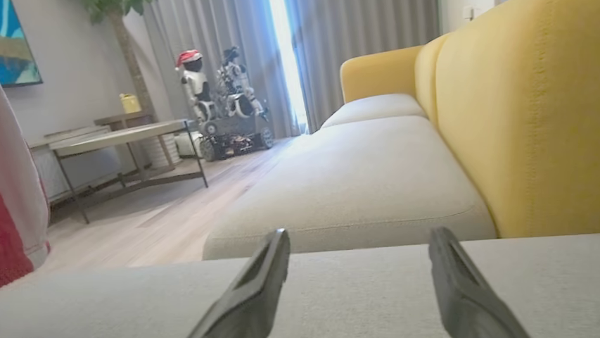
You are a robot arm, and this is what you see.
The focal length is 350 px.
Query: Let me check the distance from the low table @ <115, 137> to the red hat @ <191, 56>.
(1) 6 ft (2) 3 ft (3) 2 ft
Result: (1)
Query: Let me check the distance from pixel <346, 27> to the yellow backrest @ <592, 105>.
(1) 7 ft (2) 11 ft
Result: (2)
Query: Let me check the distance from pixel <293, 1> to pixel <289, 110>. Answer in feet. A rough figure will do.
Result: 3 ft.
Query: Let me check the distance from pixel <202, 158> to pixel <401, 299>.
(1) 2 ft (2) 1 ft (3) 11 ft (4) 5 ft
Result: (3)
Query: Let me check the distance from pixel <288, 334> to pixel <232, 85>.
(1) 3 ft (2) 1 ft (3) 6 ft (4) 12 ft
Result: (4)
